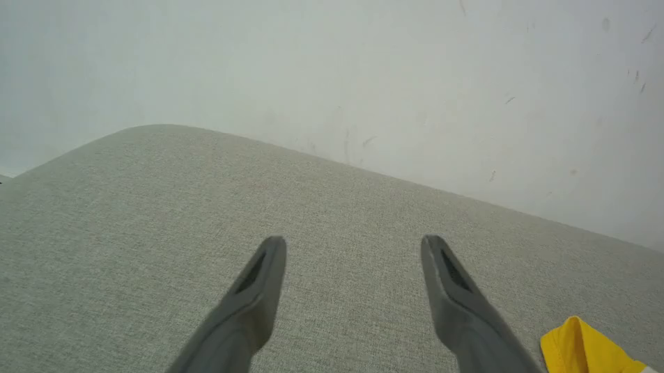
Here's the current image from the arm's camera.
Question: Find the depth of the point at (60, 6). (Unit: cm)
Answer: 62.0 cm

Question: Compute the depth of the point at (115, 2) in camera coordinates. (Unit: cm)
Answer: 59.1 cm

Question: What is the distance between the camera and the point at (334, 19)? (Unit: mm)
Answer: 522 mm

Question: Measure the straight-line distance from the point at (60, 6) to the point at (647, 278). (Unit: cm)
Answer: 92.2 cm

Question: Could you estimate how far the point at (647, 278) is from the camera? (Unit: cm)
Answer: 29.4 cm

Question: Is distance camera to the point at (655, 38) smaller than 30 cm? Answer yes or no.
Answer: no

